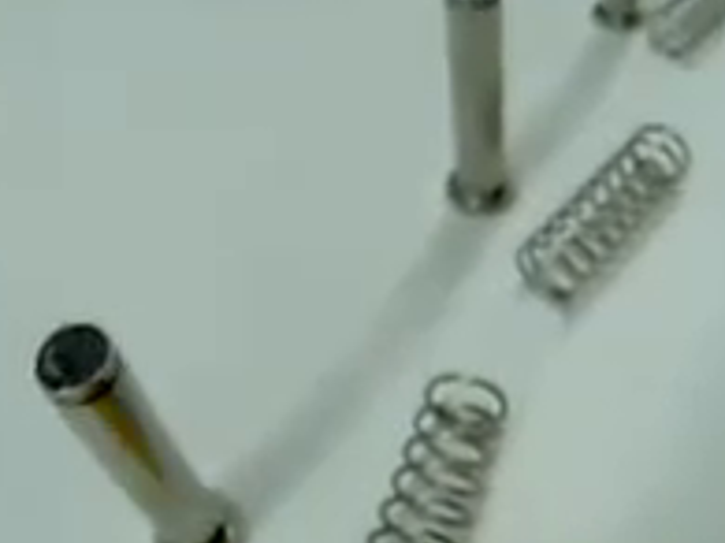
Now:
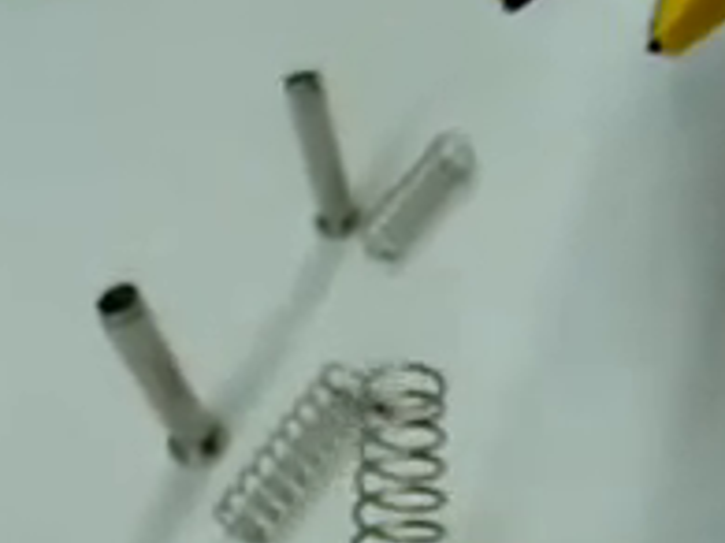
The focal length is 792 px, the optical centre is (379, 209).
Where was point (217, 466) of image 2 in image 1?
[501, 221]
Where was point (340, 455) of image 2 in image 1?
[641, 227]
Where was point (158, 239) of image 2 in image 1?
[413, 7]
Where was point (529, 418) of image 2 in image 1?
out of view
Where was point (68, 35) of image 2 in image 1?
out of view
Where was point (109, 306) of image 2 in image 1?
out of view
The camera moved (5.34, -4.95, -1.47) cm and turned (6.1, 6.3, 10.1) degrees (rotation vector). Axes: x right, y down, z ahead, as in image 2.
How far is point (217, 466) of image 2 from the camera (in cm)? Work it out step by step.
Same point in image 1: (501, 221)
Lens distortion: too large to triangulate
Depth by eye ≈ 20.1 cm
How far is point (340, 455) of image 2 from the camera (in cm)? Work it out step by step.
Same point in image 1: (641, 227)
Lens distortion: too large to triangulate
Depth by eye ≈ 19.9 cm
